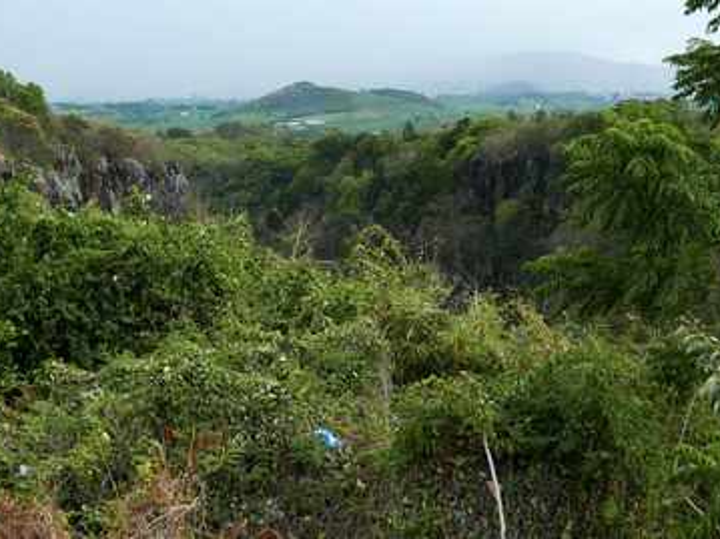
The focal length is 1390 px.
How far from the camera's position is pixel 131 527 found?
22.1 feet

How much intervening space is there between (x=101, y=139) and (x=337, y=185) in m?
12.4

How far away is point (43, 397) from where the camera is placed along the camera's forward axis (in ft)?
30.6

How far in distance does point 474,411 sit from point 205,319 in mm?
3941

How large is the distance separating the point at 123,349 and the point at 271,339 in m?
1.46

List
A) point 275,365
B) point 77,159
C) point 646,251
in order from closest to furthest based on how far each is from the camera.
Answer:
point 646,251
point 275,365
point 77,159

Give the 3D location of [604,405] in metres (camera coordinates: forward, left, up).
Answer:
(7.30, -1.25, -0.70)

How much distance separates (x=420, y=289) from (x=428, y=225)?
42.1 m

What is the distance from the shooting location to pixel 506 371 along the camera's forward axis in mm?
9445

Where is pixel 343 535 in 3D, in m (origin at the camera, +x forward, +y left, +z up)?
(7.43, 0.09, -1.42)

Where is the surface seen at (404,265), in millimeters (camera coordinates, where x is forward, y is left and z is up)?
(12713, -393, 36)

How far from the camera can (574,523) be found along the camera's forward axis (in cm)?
764

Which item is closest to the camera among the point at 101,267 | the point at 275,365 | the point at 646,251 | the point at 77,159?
the point at 646,251

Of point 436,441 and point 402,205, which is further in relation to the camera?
point 402,205

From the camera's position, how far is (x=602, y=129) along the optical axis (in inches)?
298

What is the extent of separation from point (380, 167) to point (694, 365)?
56403 millimetres

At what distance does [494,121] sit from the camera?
2592 inches

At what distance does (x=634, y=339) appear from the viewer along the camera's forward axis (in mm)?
9012

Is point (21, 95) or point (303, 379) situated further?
point (21, 95)

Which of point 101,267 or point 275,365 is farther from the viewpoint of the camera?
point 101,267

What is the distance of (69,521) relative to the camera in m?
7.07

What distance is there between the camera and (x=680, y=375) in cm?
716

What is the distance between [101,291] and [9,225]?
94 cm
